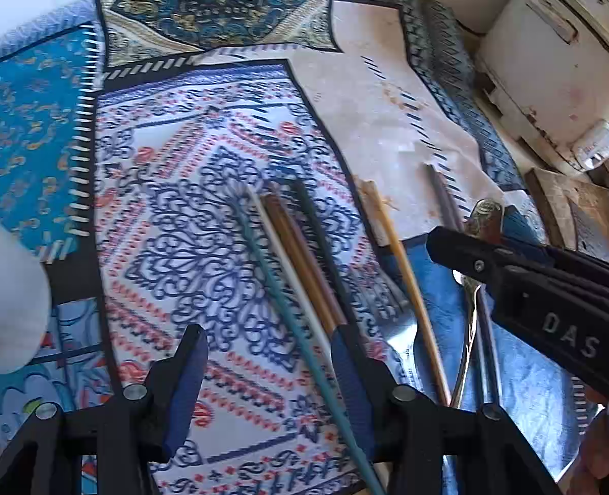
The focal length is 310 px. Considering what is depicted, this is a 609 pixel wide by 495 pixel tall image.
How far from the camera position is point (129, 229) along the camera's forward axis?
175 millimetres

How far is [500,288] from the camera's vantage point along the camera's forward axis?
0.100 metres

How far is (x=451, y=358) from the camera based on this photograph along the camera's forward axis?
0.664 feet

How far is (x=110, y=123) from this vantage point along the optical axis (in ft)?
0.656

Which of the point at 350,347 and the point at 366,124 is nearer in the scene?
the point at 350,347

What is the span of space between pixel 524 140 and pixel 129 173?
1.594ft

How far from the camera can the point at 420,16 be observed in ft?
1.053

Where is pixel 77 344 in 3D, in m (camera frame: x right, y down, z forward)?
(-0.130, 0.057, 0.141)

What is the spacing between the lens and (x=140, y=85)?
22.1cm

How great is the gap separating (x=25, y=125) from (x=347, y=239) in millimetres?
294

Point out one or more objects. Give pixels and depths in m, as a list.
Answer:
- teal chopstick (293, 314): 0.182 m

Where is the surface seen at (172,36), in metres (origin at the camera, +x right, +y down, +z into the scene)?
(-0.131, -0.224, 0.253)

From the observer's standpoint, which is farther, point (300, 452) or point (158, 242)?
point (158, 242)

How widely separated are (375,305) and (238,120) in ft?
0.564

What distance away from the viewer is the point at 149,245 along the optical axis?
175mm

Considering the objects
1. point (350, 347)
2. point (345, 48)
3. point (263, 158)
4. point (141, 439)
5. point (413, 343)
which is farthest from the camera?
point (345, 48)

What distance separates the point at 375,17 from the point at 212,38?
20.7cm

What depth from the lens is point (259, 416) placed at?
15.8 centimetres
